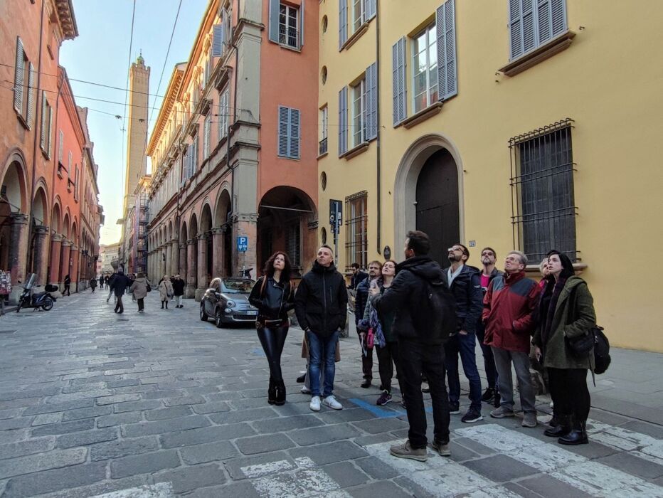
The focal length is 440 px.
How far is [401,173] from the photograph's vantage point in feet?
44.2

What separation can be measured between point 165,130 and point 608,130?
43743 millimetres

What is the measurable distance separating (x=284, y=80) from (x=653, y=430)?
61.1ft

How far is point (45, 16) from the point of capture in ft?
66.4

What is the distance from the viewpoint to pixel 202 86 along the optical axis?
2820 centimetres

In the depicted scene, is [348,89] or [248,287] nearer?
[248,287]

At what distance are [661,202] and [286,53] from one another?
54.5 feet

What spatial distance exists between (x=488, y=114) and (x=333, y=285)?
24.4 ft

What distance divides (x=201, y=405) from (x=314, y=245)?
14.7 metres

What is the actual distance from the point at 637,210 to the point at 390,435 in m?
6.03

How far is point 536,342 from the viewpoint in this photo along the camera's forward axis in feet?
13.4

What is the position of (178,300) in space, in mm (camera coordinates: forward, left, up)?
(19750, 6915, -2327)

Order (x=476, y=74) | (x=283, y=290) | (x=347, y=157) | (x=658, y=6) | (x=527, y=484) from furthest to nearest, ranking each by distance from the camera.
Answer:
(x=347, y=157) > (x=476, y=74) > (x=658, y=6) > (x=283, y=290) > (x=527, y=484)

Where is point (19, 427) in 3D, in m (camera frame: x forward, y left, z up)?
(4.01, 2.86, -1.63)

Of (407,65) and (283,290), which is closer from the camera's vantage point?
(283,290)

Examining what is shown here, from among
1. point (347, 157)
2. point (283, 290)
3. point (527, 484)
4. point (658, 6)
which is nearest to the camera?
point (527, 484)

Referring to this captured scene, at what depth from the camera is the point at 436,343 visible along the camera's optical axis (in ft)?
11.4

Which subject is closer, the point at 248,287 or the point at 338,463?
the point at 338,463

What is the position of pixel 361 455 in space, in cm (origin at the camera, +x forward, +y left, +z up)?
(342, -24, -161)

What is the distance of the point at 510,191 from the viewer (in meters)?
9.47

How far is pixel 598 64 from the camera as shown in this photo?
7883 mm

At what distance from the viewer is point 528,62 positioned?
30.1 ft

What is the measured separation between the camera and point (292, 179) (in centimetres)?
1908
